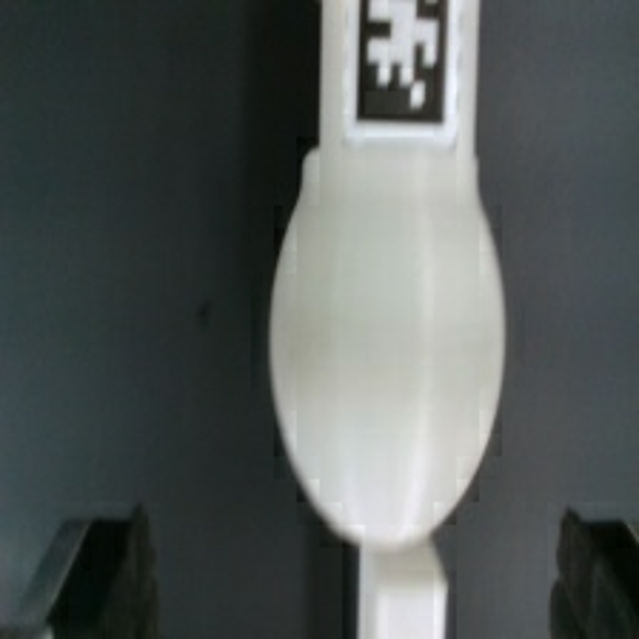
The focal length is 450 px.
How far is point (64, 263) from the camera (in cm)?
14.3
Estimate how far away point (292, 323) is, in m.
0.107
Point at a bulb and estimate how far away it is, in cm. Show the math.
Location: (386, 303)
Endpoints: (278, 275), (497, 275)
Apparent span = 497 - 278 = 219 px
Physical span: about 5.3 cm
Depth = focal length * physical span / apparent span = 450 * 5.3 / 219 = 10.9 cm
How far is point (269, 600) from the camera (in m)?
0.162
